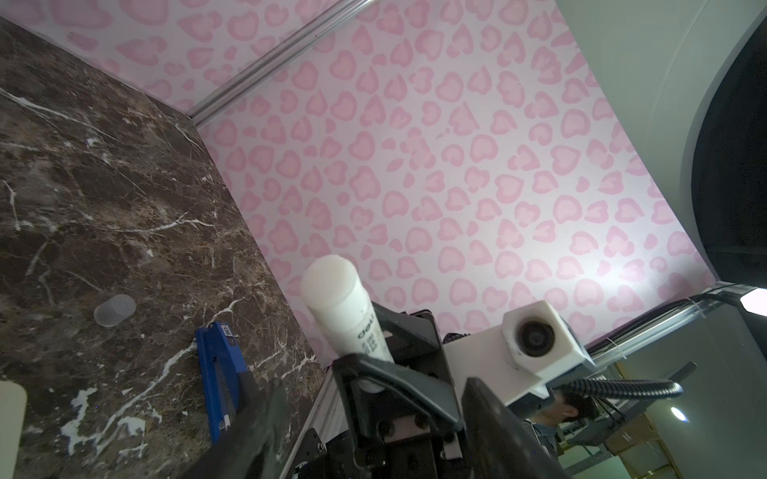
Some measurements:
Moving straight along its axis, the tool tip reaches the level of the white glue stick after 2.1 cm.
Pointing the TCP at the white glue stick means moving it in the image up.
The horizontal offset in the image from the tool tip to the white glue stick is 1.4 cm left.
